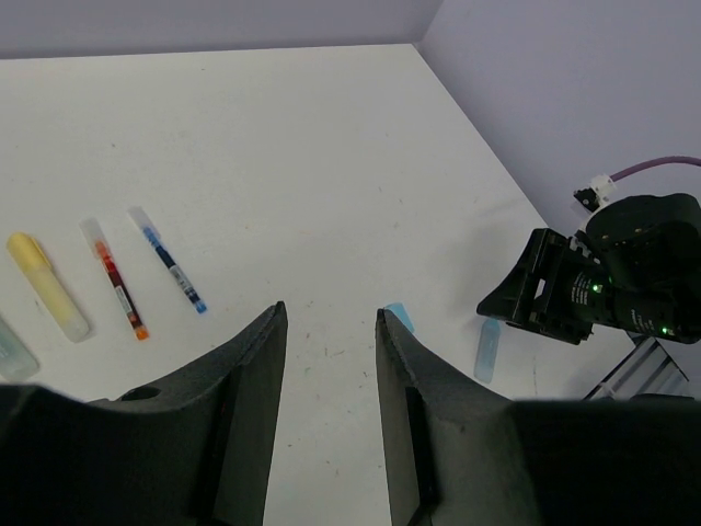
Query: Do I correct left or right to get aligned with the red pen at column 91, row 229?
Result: left
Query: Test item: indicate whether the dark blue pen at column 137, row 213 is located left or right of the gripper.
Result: left
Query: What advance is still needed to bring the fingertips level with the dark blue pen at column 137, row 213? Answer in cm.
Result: 26.1
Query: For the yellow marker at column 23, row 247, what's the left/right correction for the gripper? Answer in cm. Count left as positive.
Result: +30.0
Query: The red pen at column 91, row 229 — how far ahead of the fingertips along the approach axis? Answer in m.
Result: 0.227
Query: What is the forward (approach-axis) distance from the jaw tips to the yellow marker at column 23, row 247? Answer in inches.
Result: 7.1
